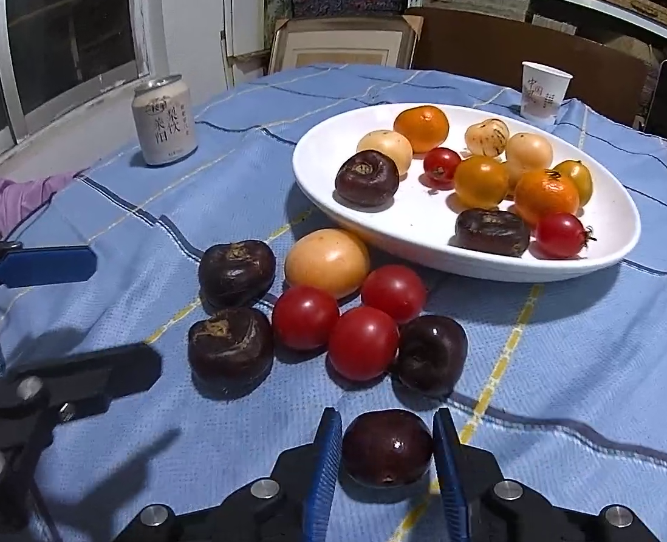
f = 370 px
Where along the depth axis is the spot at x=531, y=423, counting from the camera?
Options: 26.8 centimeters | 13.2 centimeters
13.2 centimeters
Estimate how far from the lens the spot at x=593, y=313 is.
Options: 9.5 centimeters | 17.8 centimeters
17.8 centimeters
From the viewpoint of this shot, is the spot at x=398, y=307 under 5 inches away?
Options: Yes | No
No
